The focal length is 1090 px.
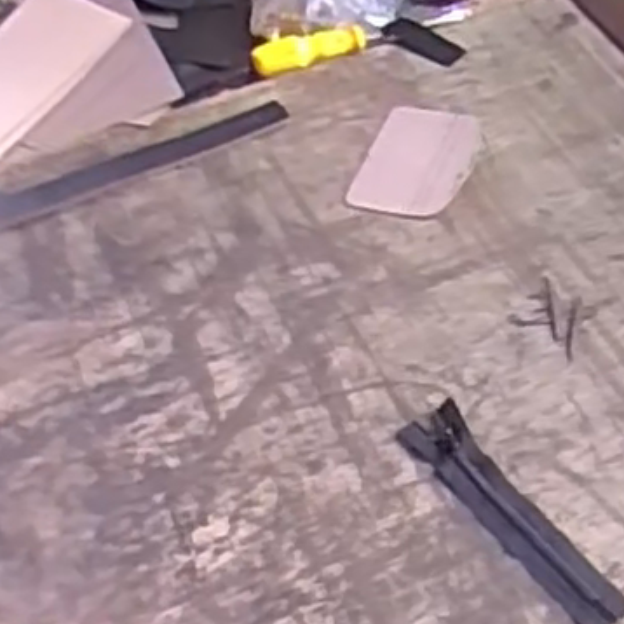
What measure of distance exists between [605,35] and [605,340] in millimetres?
389

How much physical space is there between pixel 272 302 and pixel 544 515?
0.268 meters

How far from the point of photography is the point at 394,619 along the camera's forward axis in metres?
0.607

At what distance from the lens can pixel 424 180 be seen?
0.874m

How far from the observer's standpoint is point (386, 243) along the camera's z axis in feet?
2.744

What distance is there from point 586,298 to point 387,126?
26.0cm

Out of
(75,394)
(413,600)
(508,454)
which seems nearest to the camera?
(413,600)

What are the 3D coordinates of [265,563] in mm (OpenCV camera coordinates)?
(-28, 150, 649)

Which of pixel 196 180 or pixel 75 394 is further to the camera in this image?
pixel 196 180

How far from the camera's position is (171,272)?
0.849m

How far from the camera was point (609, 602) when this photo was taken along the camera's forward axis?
0.589 meters

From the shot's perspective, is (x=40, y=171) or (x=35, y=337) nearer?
(x=35, y=337)

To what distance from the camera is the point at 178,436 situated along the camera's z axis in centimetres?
73.2

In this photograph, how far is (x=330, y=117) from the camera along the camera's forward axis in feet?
3.155

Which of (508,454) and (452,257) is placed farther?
(452,257)

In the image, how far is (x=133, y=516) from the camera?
2.266 ft

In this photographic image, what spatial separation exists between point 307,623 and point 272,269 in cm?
30.2

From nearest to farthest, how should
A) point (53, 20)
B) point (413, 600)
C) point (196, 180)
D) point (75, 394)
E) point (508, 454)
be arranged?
point (413, 600), point (508, 454), point (75, 394), point (196, 180), point (53, 20)

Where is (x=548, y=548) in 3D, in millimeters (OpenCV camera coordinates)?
(139, 139, 624)

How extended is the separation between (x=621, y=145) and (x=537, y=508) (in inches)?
14.04

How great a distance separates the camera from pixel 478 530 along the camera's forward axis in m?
0.641

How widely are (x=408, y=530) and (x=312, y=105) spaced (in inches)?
17.85

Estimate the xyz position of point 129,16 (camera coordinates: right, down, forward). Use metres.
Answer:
(-0.165, -0.271, 1.101)
